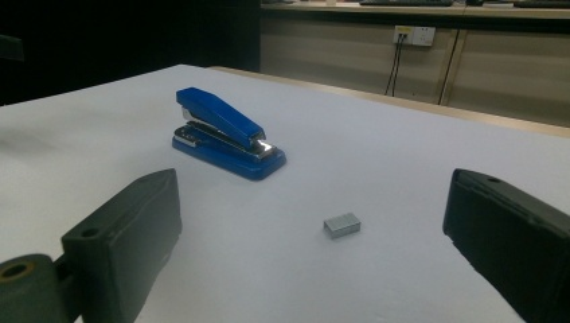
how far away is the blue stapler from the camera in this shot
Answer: 29.7 centimeters
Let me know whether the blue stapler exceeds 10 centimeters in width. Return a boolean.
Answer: false
